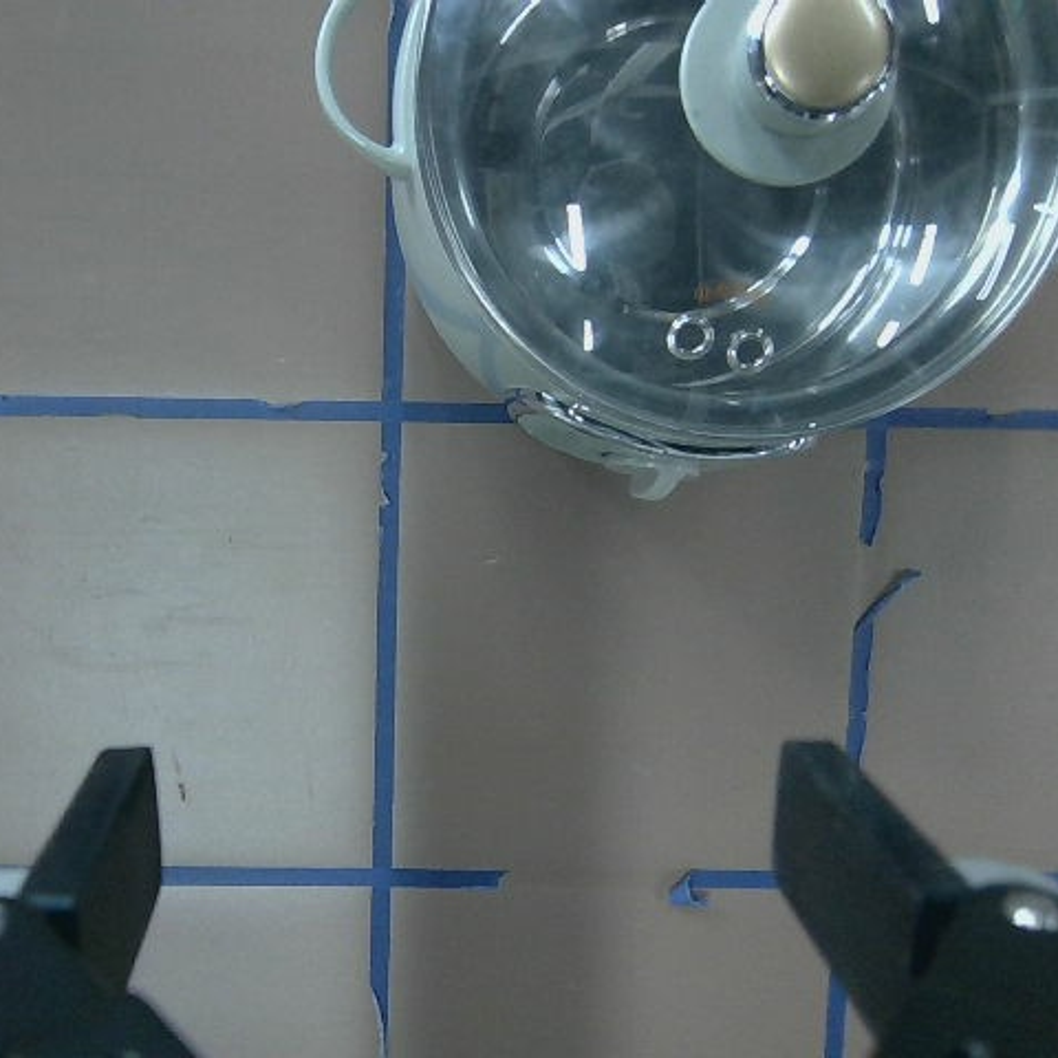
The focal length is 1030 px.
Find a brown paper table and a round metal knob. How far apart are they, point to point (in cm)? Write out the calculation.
Brown paper table: pixel (131, 616), depth ≈ 51.2 cm
Round metal knob: pixel (821, 51), depth ≈ 29.9 cm
Difference across the image ≈ 31.3 cm
Depth difference = 51.2 - 29.9 = 21.3 cm
Total distance = √(difference across the image² + depth difference²) = √(31.3² + 21.3²) = 37.9 cm
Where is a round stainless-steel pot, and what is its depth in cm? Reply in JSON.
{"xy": [437, 309], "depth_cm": 41.7}
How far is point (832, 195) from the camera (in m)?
0.382
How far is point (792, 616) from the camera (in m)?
0.514
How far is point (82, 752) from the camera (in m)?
0.518
